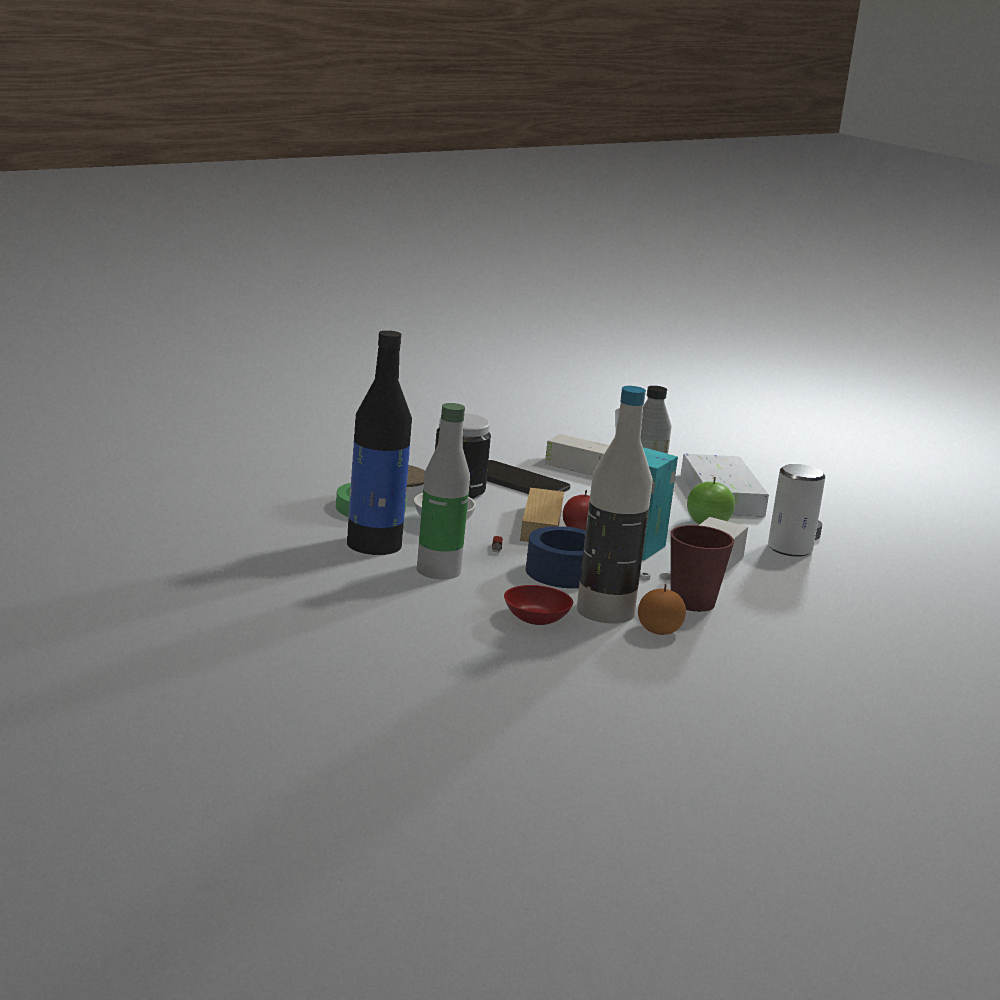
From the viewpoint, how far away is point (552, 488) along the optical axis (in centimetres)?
258.7

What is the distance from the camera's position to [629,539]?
2112mm

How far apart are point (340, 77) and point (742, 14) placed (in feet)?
6.563

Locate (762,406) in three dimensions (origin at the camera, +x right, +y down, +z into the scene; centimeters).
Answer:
(49.2, -17.5, 315.5)

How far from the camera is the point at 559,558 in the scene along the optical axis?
223.0cm

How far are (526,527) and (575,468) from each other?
0.336 meters

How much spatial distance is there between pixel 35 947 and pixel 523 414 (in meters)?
1.694

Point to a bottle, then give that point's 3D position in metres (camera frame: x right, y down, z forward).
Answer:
(445, 501), at (-0.071, 0.002, 2.193)

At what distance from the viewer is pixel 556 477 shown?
2.662 metres

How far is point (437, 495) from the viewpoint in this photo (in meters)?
2.192

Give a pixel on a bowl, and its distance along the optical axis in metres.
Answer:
(538, 603), 2.167 metres

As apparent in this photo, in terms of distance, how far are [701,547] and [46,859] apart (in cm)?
96.4

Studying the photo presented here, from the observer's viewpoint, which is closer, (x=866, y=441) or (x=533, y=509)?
(x=533, y=509)

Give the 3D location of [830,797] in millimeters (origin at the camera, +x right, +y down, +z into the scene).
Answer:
(349, 314, 1779)

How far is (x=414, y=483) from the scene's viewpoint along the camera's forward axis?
256.1cm

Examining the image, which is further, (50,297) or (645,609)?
(50,297)

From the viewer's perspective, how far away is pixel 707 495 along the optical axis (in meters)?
2.482

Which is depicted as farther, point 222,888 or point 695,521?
point 695,521

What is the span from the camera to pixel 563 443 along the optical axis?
8.846 ft
